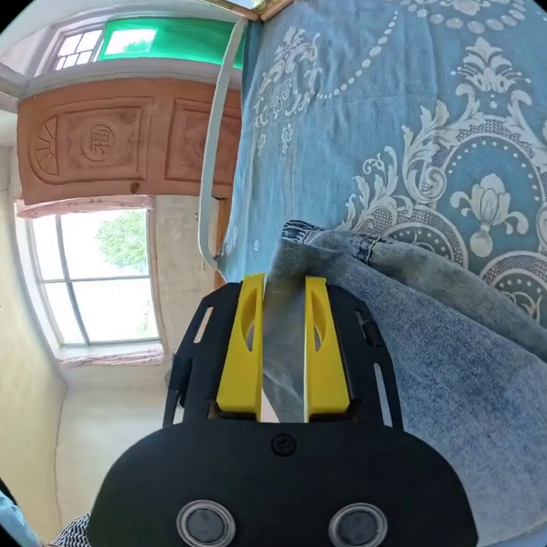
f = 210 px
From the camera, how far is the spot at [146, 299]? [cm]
314.1 cm
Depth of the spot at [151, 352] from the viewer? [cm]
341.4 cm
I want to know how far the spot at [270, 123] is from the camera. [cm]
42.6 cm
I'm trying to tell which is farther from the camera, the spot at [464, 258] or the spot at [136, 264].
the spot at [136, 264]
